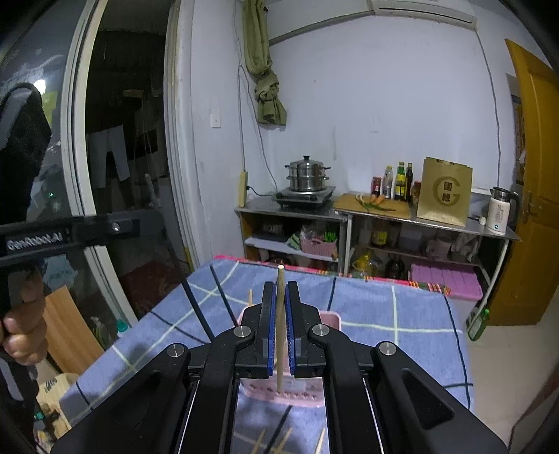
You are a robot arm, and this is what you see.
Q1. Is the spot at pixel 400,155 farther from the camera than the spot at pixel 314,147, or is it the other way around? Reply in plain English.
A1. Measured from the camera, the farther of the spot at pixel 400,155 and the spot at pixel 314,147 is the spot at pixel 314,147.

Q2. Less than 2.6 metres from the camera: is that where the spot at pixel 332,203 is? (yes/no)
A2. yes

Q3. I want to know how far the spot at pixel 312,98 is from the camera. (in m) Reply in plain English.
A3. From the look of it, the spot at pixel 312,98 is 1.36 metres from the camera.

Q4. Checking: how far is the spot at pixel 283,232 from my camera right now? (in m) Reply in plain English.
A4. Looking through the camera, the spot at pixel 283,232 is about 1.49 metres away.

